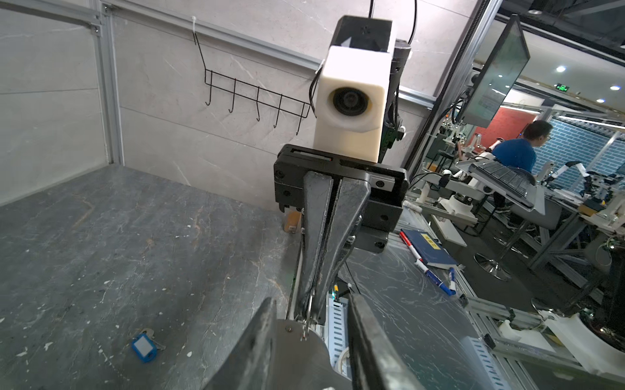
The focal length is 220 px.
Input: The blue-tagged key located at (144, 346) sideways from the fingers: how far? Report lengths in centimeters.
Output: Left by 27.5 cm.
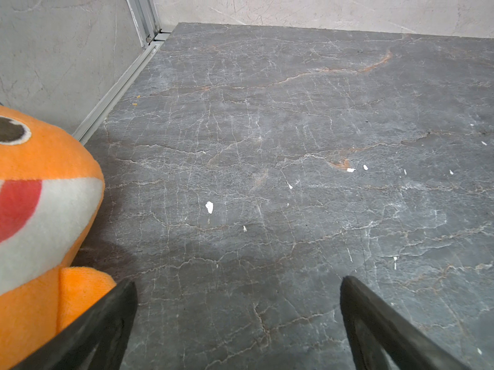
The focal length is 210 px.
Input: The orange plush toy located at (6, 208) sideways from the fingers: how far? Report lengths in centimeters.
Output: Left by 10.8 cm.
